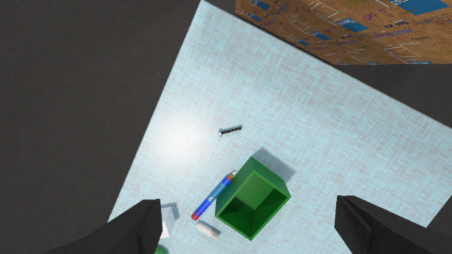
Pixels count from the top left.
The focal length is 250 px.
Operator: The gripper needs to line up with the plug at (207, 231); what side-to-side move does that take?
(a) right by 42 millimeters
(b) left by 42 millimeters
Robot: b
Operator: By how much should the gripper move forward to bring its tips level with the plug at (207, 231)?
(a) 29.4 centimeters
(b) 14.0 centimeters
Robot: a
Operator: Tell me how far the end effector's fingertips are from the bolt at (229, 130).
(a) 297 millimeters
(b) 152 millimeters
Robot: a
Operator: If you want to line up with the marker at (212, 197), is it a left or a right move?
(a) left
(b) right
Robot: a
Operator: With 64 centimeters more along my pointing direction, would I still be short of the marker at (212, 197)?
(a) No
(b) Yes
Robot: a
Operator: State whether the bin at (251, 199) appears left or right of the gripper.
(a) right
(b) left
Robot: a
